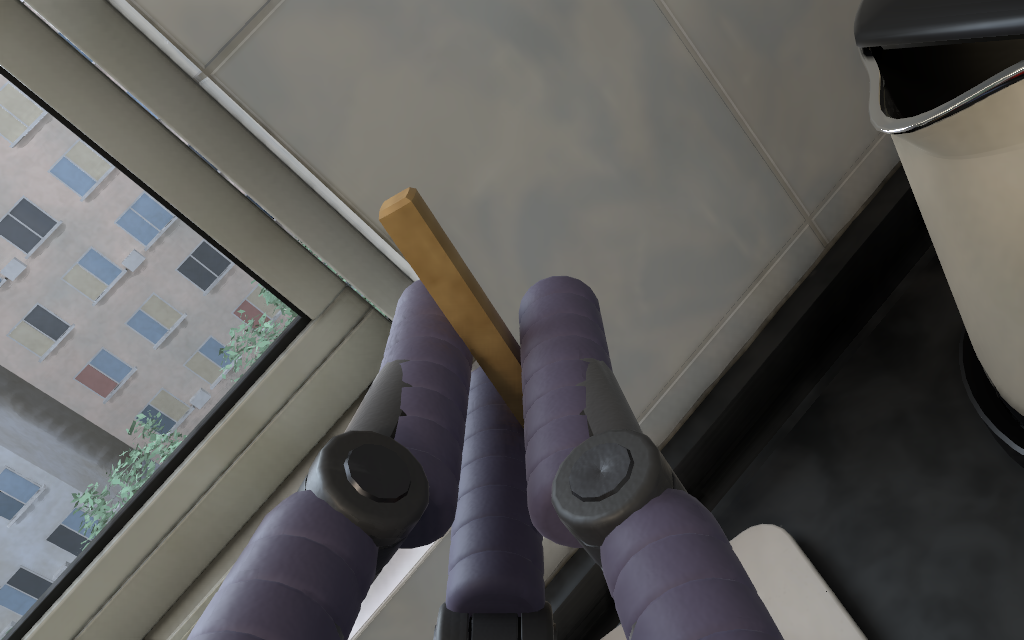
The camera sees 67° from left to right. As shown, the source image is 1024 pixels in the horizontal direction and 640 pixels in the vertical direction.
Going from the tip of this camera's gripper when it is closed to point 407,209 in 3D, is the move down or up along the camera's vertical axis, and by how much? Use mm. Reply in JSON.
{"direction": "up", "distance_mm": 25}

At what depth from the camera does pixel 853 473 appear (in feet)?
1.375

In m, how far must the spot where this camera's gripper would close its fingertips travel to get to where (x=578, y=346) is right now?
0.021

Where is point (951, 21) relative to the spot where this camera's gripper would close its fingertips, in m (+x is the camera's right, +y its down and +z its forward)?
(0.141, -0.103, 0.115)

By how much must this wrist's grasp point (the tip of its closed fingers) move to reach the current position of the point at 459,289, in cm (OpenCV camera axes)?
(-0.5, -1.3, -1.4)

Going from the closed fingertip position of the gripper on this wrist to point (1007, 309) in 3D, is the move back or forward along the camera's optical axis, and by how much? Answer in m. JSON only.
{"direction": "forward", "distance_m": 0.161}

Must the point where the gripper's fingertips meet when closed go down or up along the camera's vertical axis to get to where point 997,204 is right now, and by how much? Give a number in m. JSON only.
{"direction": "up", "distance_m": 0.047}

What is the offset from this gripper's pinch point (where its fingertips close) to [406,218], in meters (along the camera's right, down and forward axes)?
(-0.013, -0.023, -0.019)

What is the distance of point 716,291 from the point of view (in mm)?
458

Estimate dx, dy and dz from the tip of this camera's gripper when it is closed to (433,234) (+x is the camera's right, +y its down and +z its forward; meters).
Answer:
(-0.009, -0.021, -0.018)

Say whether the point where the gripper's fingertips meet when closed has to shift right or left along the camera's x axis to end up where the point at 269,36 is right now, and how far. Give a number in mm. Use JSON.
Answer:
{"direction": "left", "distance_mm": 101}

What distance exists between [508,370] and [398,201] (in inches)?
1.25

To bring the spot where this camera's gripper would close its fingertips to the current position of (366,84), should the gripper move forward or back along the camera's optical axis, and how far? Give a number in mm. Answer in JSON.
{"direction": "forward", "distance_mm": 220}

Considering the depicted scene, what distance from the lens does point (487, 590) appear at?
104 mm

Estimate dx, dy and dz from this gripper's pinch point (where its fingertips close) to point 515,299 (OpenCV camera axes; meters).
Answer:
(0.004, -0.020, 0.277)

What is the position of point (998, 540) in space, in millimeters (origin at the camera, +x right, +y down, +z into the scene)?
(219, 99, 349)

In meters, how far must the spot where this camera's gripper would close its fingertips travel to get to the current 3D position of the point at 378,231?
0.253

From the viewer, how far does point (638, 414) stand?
1.501 ft
